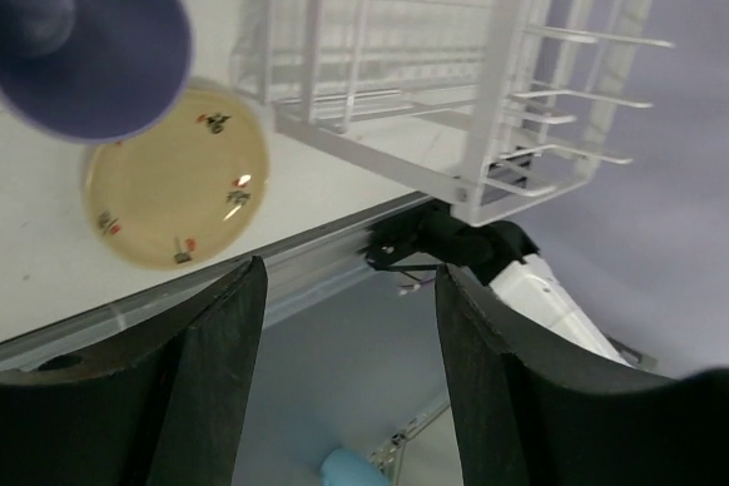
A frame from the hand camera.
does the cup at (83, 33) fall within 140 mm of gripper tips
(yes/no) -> no
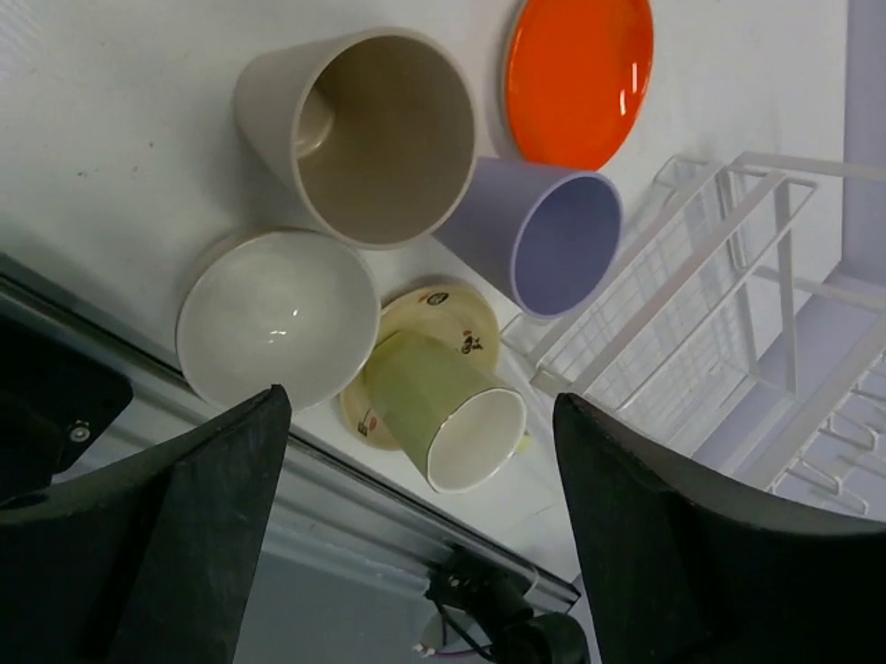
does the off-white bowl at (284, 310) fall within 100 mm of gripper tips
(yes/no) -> no
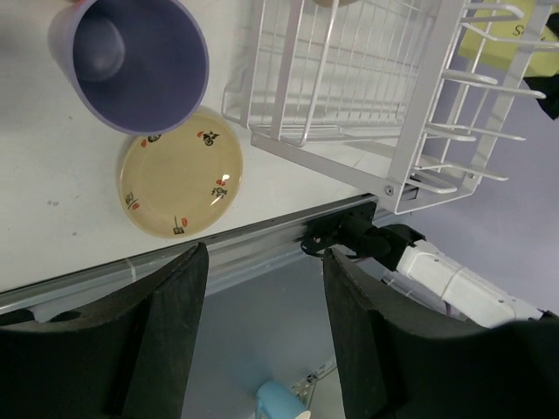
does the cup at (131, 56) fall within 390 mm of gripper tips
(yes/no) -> yes
